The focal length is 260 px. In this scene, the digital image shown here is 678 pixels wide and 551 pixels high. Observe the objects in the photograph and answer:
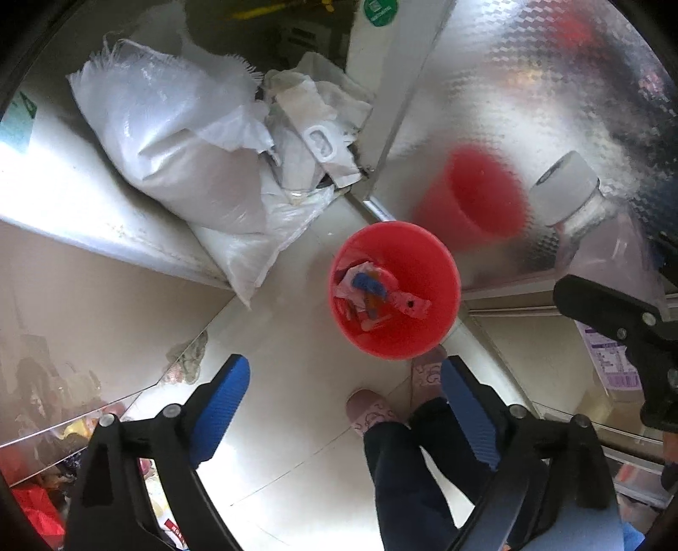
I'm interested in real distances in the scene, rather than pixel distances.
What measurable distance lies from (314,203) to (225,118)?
300 millimetres

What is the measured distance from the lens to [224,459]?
562mm

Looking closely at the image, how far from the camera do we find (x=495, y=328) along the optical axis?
514 mm

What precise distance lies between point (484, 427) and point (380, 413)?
560mm

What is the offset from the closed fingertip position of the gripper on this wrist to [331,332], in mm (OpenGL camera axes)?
(-28, -80, -494)

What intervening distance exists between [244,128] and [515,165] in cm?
29.6

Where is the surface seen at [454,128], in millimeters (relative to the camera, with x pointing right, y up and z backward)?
(132, 187, -245)

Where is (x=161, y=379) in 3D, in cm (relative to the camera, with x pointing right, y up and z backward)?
(-49.4, -25.8, -54.0)

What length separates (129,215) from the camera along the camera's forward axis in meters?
0.202

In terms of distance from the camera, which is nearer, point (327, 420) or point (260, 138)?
point (260, 138)

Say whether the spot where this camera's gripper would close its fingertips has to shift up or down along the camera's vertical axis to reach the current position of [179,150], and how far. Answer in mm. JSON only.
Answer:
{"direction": "up", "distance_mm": 173}

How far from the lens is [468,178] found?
29.3 centimetres

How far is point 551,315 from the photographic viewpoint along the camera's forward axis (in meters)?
0.307

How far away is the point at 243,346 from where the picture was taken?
0.602 meters

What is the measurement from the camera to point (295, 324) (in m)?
0.619

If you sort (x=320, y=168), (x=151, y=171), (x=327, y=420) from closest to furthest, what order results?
1. (x=151, y=171)
2. (x=320, y=168)
3. (x=327, y=420)

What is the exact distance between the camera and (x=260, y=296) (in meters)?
0.617

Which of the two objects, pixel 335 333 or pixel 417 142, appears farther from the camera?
pixel 335 333

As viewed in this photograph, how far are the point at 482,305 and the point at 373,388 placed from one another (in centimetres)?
33.6

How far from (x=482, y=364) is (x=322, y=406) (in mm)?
456

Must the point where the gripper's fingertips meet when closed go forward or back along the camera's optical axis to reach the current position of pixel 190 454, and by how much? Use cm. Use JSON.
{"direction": "back", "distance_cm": 7.6}

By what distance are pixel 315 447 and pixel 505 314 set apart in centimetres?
56.7

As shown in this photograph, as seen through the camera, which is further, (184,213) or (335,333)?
(335,333)

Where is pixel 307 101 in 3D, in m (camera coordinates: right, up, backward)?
(-0.052, 0.264, -0.300)

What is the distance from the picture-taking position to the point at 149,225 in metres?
0.244

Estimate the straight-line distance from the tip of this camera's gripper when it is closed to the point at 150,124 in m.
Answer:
0.254

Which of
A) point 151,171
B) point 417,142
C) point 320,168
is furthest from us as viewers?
point 320,168
